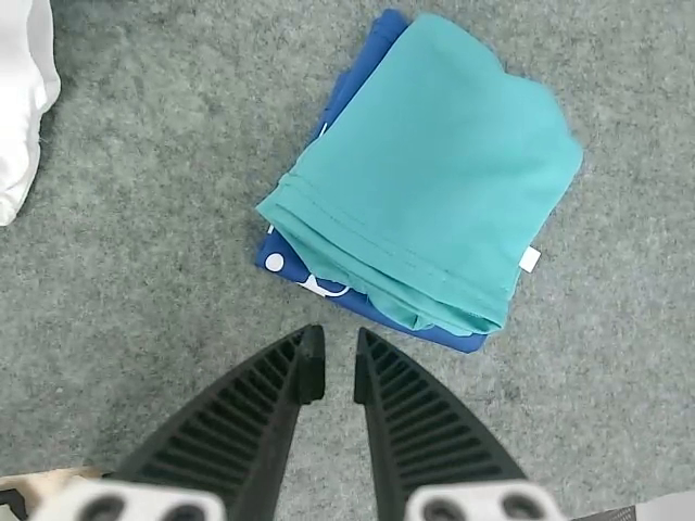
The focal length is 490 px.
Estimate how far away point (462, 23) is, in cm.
32.2
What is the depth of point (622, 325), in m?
0.368
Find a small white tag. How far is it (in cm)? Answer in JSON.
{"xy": [527, 263], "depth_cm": 30.1}
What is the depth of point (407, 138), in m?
0.275
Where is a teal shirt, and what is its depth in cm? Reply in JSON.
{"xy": [416, 205], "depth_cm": 27.2}
